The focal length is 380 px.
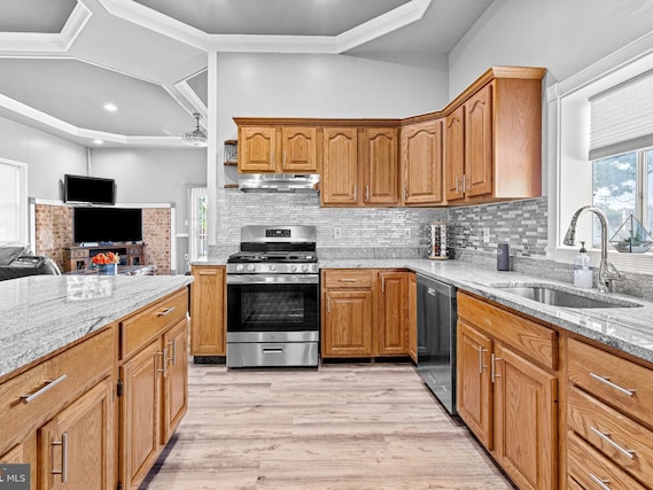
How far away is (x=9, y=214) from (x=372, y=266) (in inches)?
232

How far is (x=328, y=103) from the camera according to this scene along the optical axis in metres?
3.92

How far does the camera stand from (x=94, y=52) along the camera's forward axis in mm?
3726

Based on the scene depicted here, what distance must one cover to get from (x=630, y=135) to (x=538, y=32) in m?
0.97

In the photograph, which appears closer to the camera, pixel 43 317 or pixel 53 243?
pixel 43 317

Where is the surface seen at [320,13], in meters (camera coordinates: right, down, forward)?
(-0.05, -2.02, 3.33)

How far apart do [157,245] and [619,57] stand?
781cm

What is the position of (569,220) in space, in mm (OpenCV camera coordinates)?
(1438, -143, 2301)

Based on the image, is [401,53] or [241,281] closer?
[241,281]

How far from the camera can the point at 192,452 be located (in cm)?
202

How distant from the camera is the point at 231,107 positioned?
3.82 metres

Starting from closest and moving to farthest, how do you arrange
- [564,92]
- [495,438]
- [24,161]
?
[495,438] < [564,92] < [24,161]

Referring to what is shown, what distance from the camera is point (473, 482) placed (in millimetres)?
1803

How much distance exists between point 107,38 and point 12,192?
12.7 ft

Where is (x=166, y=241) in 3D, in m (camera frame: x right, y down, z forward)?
(-3.31, -0.07, 7.87)

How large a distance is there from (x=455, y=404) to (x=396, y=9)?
3.15 m

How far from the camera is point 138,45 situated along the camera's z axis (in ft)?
11.8

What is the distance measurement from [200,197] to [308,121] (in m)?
5.07

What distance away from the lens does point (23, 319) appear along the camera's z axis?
3.67 ft

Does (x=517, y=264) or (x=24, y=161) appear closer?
(x=517, y=264)

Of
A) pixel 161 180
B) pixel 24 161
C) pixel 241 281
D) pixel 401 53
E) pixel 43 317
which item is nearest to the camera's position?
pixel 43 317

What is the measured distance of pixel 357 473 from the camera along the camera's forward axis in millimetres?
1866

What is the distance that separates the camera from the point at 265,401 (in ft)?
8.70
